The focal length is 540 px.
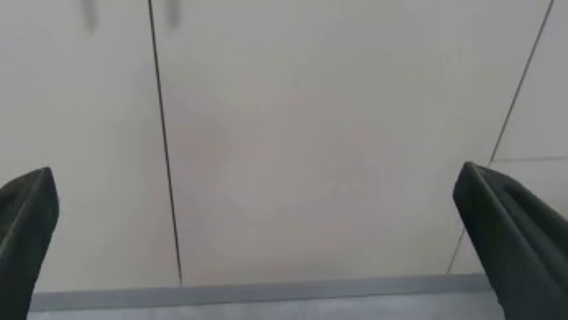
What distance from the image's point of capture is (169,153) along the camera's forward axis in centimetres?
62.3

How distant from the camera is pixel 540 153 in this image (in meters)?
0.72

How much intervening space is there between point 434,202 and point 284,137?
245mm

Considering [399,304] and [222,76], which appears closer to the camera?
[222,76]

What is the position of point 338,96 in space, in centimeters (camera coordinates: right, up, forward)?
(5.8, 7.0, 61.4)

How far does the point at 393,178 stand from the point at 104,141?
36.5cm

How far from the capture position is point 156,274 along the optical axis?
0.76 m

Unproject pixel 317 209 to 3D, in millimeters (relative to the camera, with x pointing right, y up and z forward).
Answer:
(42, -67, 722)

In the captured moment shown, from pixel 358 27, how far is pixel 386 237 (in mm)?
334

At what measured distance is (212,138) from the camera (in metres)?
0.62

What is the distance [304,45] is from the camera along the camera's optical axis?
1.862 feet

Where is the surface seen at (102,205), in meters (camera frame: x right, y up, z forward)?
(-0.233, -0.058, 0.658)

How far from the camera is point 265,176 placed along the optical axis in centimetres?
67.2

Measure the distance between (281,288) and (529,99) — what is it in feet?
1.52

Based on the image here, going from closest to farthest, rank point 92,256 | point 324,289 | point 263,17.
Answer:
point 263,17, point 92,256, point 324,289

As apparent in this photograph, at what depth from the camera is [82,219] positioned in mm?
666

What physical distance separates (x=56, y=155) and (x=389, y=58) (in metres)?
0.39

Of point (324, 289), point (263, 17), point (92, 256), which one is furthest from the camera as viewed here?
point (324, 289)

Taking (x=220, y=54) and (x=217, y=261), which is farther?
(x=217, y=261)

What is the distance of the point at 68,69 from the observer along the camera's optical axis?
0.54 m

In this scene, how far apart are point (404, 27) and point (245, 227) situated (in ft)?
1.06

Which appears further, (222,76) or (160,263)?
(160,263)

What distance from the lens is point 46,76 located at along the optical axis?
537 mm
